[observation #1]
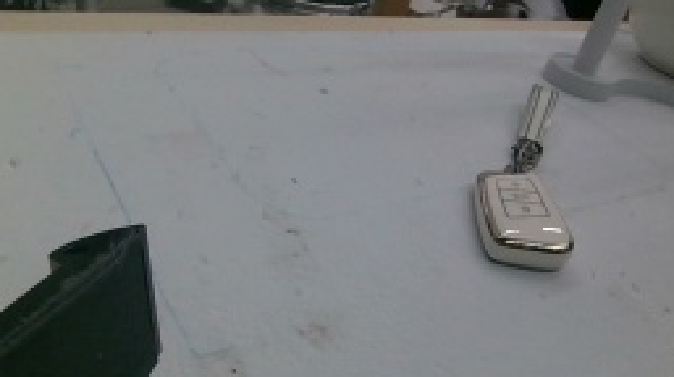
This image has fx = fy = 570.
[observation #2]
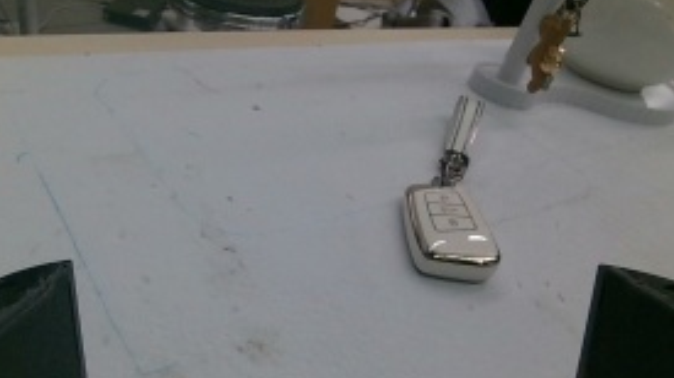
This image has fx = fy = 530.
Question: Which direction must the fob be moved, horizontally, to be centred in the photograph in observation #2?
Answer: left

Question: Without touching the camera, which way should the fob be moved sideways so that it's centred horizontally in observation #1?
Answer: left

